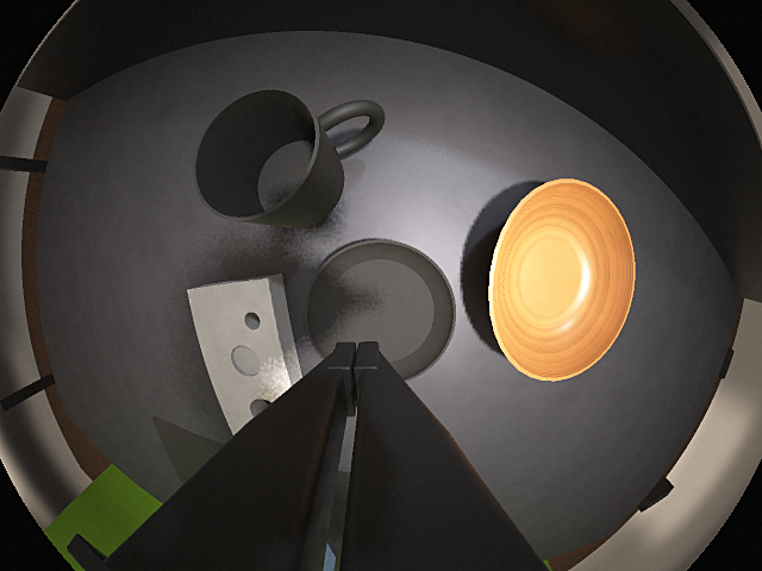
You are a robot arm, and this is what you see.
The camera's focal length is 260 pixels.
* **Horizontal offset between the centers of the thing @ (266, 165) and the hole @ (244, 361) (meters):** 0.15
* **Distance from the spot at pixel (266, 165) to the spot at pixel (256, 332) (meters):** 0.13
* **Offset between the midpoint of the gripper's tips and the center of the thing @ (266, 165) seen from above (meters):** 0.11
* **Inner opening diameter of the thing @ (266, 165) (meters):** 0.07
